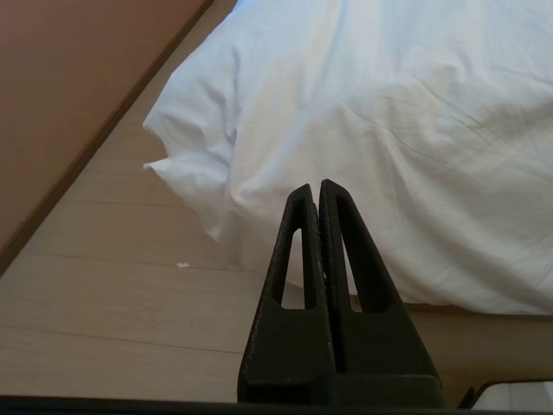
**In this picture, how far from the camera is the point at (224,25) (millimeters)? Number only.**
470

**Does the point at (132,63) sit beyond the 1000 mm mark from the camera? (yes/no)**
yes

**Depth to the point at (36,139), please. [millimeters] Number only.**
1083

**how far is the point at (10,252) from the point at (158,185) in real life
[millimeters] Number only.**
416

